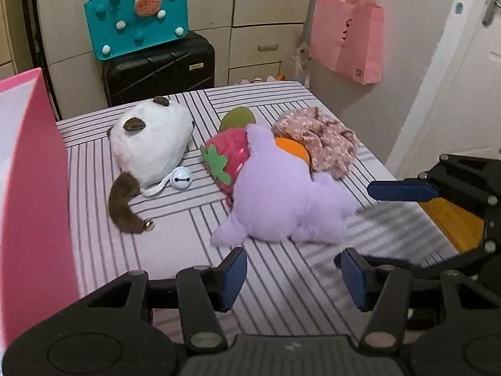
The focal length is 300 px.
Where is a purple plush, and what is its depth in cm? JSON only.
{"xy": [284, 201], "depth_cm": 22.5}
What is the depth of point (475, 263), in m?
0.146
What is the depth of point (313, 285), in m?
0.223
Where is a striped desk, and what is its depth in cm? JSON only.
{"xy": [137, 254], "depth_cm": 21.0}
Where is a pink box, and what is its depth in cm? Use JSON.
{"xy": [35, 193], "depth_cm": 14.3}
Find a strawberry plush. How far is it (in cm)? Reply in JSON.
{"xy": [226, 152], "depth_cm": 25.3}
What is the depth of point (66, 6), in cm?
58.3
